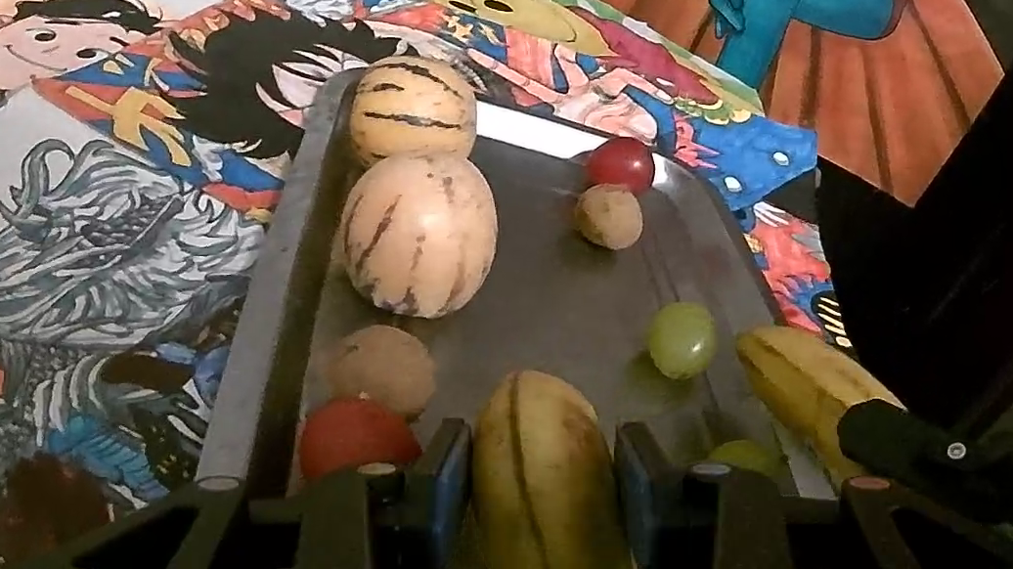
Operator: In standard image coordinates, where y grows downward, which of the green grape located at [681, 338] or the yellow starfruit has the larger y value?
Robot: The yellow starfruit
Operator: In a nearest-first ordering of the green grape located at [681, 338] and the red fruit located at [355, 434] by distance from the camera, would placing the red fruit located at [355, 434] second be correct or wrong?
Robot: Wrong
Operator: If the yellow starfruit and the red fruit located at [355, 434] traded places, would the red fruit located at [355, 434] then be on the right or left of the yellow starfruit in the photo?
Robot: Right
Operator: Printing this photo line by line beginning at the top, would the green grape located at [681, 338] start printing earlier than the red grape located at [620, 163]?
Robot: No
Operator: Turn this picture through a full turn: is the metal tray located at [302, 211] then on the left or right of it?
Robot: Left
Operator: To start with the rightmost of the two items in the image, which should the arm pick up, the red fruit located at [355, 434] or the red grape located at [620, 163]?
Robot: The red grape
